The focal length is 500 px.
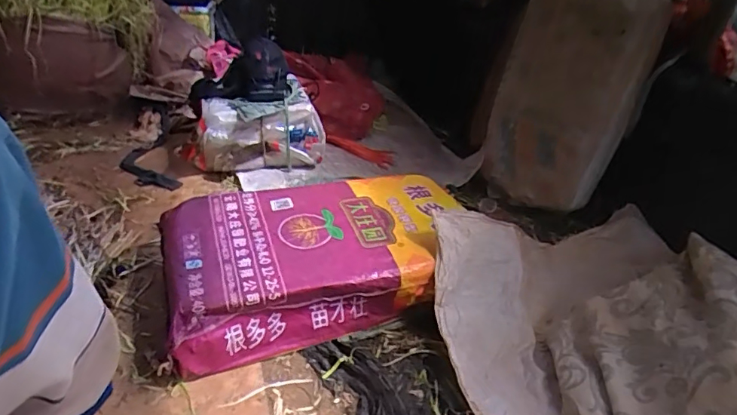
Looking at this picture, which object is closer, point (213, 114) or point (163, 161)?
point (213, 114)

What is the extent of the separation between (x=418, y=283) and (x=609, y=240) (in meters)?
0.786

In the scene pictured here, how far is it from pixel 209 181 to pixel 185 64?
2.140 ft

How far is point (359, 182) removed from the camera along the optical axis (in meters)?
1.265

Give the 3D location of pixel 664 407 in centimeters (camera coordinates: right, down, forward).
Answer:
(54.4, 36.6, 92.7)

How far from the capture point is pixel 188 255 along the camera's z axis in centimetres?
100.7

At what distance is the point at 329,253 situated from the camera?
103.9cm

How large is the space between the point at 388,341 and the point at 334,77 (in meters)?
1.126

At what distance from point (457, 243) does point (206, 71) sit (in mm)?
1340

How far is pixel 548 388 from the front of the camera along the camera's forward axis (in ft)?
3.354

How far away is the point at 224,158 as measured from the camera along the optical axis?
1.473 m

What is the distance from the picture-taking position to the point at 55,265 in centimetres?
24.6

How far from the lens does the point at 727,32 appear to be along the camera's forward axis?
1777mm

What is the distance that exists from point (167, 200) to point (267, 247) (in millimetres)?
588

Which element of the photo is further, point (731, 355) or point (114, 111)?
point (114, 111)

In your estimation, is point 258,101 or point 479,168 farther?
point 479,168

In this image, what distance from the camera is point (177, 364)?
0.908m

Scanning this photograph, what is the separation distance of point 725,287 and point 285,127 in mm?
1192

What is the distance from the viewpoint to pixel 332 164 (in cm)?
167.5

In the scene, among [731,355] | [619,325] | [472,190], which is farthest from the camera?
[472,190]

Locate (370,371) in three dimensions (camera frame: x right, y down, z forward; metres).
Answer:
(0.004, 0.318, 0.980)

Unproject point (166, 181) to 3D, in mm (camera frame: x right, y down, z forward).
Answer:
(-606, -78, 1510)

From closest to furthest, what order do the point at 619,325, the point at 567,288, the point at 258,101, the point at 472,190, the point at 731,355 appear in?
1. the point at 731,355
2. the point at 619,325
3. the point at 567,288
4. the point at 258,101
5. the point at 472,190
